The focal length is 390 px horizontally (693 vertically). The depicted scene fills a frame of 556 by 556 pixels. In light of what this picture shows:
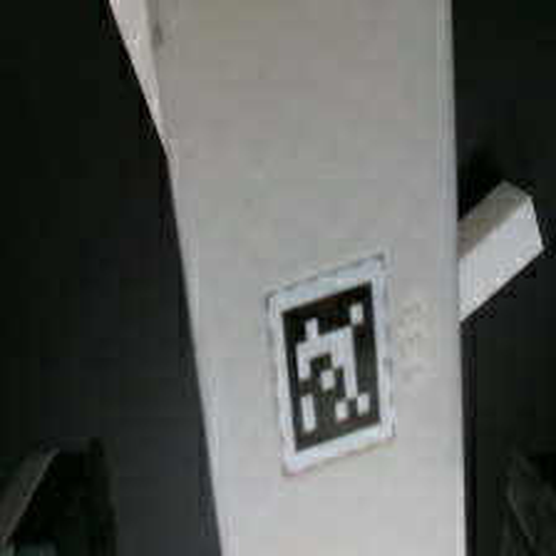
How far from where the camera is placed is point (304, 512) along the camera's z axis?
0.094 meters

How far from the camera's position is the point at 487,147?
24.7 centimetres

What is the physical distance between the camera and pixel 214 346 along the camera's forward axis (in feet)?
0.283

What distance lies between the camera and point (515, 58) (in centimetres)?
23.8

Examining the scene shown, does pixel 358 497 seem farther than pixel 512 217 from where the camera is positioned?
No

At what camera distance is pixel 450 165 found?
0.082m

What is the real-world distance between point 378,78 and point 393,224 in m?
0.017

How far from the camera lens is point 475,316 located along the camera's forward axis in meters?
0.266

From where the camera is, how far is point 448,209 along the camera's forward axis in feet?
0.273

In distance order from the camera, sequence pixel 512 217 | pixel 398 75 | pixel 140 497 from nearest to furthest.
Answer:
1. pixel 398 75
2. pixel 512 217
3. pixel 140 497

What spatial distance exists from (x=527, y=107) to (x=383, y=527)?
0.705 feet

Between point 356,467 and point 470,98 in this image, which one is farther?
point 470,98

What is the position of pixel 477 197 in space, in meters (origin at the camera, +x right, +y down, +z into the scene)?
(0.125, -0.027, 0.252)

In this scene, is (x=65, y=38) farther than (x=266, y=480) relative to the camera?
Yes

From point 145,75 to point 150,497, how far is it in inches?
6.92

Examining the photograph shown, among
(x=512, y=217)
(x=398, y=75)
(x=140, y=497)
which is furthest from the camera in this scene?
(x=140, y=497)

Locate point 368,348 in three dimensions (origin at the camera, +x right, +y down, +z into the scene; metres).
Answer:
(0.019, 0.009, 0.087)

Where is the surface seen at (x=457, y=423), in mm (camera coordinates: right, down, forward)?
(41, 20, 92)

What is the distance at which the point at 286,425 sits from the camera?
0.090 m

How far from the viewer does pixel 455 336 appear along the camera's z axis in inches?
3.47

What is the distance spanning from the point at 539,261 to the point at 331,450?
232 mm

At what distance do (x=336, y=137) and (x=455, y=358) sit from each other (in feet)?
0.130
